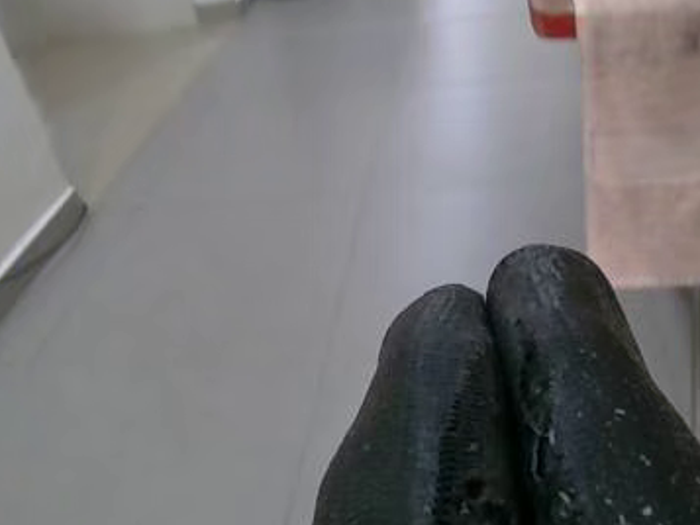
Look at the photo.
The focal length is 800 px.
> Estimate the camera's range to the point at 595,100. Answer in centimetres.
54.9 centimetres
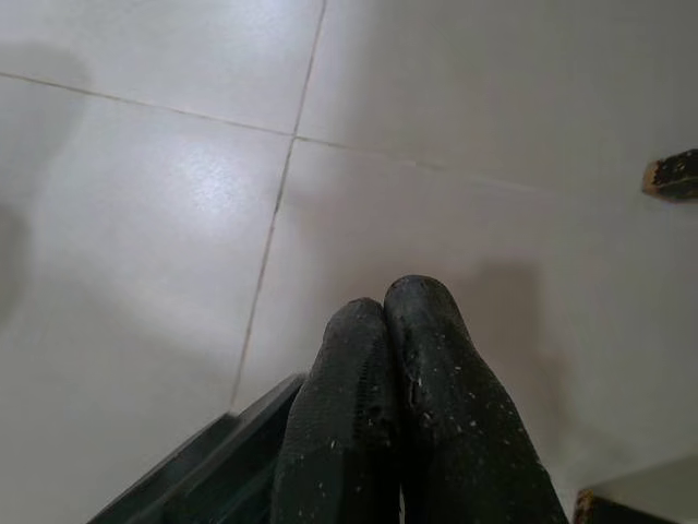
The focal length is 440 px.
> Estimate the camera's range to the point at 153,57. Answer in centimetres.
35.0 centimetres
